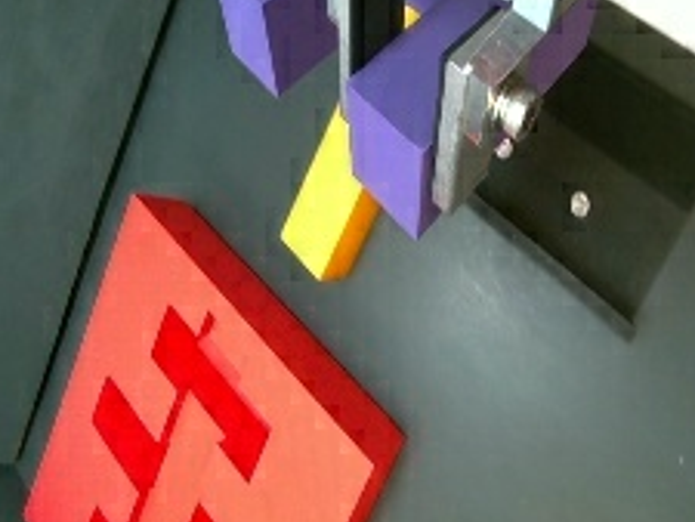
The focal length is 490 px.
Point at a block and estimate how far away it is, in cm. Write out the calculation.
Pixel: (328, 220)
Edge pixels: (303, 183), (374, 214)
Size in pixels = sqrt((374 - 303)^2 + (214 - 183)^2) = 77 px
Physical size: about 4.8 cm
Depth = focal length * physical size / size in pixels = 490 * 4.8 / 77 = 30.5 cm
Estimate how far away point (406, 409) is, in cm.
32.0
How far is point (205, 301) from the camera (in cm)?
32.2
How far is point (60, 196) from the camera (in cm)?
42.2
